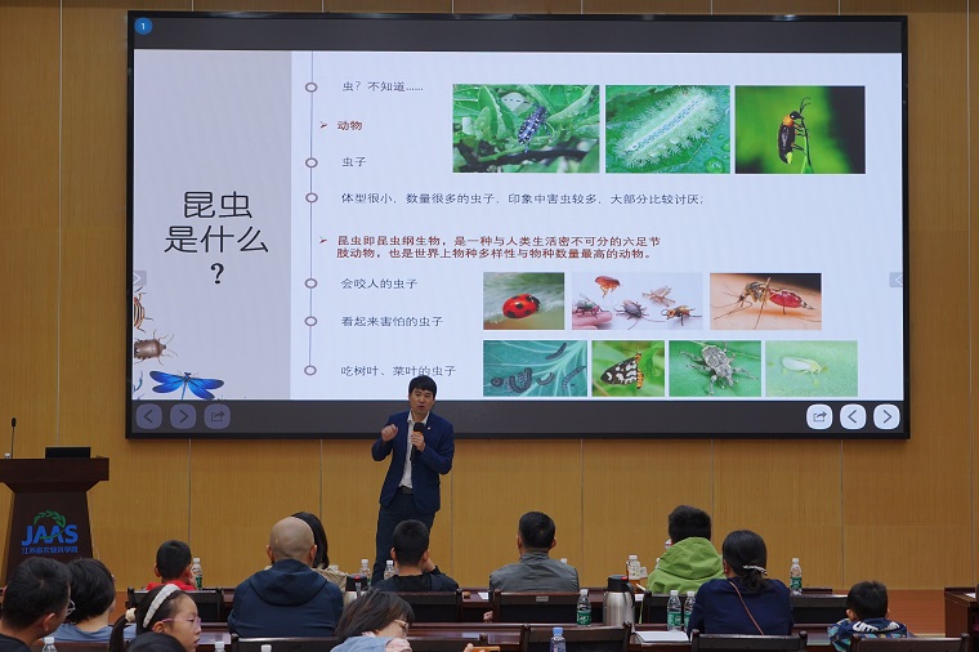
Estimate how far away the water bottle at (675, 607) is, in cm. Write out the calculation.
Opposite edges: (675, 589), (674, 629)
Real size ≈ 18.0 cm
Apparent size = √((675 − 674)² + (629 − 589)²) = 40 px
Focal length ≈ 1600 px
Distance = focal length × real size / apparent size = 1600 × 18.0 / 40 = 720.0 cm
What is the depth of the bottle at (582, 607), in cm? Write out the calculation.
Opposite edges: (583, 588), (583, 625)
Real size ≈ 16.8 cm
Apparent size = 625 − 588 = 37 px
Distance = focal length × real size / apparent size = 1600 × 16.8 / 37 = 726.5 cm
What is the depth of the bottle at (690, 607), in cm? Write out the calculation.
Opposite edges: (693, 590), (685, 629)
Real size ≈ 17.1 cm
Apparent size = √((693 − 685)² + (629 − 590)²) = 40 px
Distance = focal length × real size / apparent size = 1600 × 17.1 / 40 = 684.0 cm
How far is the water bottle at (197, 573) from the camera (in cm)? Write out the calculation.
Opposite edges: (194, 557), (201, 589)
Real size ≈ 17.1 cm
Apparent size = √((201 − 194)² + (589 − 557)²) = 33 px
Distance = focal length × real size / apparent size = 1600 × 17.1 / 33 = 829.1 cm
